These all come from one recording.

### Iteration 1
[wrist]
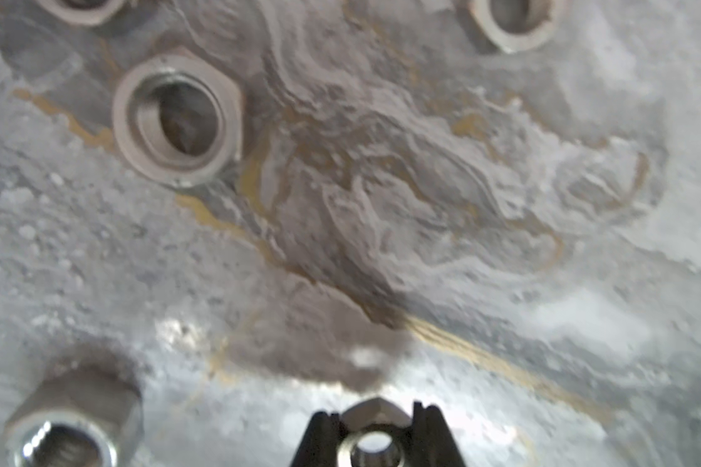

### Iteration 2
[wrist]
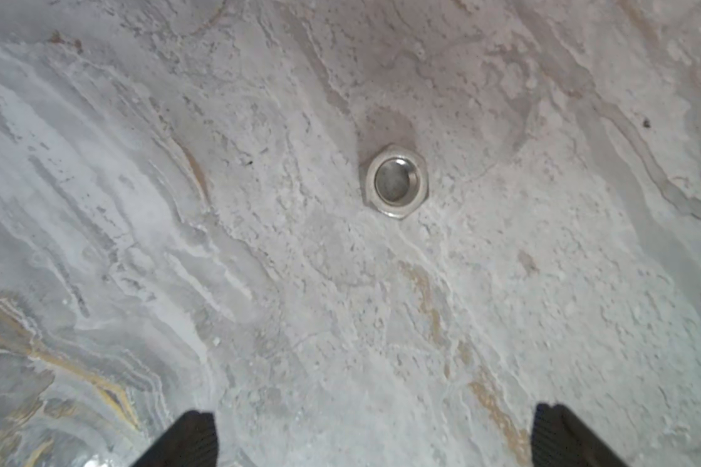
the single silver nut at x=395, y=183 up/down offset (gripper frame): 0.014 metres up
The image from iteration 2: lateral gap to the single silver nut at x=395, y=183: 0.008 metres right
